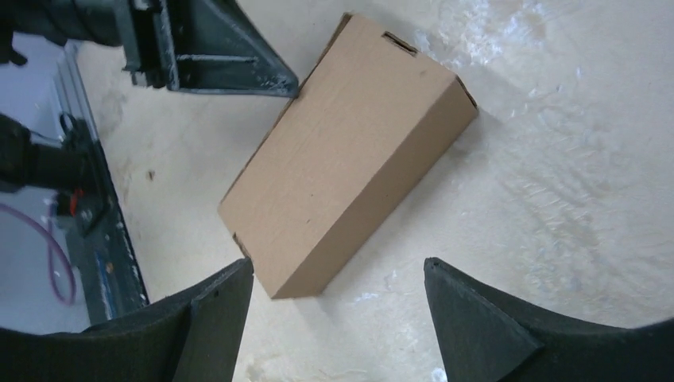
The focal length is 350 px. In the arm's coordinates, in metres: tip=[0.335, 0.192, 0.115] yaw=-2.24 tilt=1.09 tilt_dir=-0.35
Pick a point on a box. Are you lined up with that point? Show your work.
Box: at (342, 151)
Going straight down, the gripper lands at: (418, 258)
Gap right in the picture ≈ -0.029 m
Gap up in the picture ≈ 0.066 m
Picture right, in the arm's axes = (cos(yaw), sin(yaw)) = (cos(-2.24), sin(-2.24)) = (-0.620, -0.784)
Picture up, in the arm's axes = (-sin(yaw), cos(yaw)) = (0.784, -0.620)
Move = gap right · picture right + gap up · picture up = -0.029 · (-0.620, -0.784) + 0.066 · (0.784, -0.620) = (0.070, -0.018) m
Goal = tip + move = (0.335, 0.192) + (0.070, -0.018) = (0.405, 0.174) m
Length of the move = √(0.070² + (-0.018)²) = 0.072 m
Lined up (within 0.02 m)? 0.072 ≥ 0.02, so no
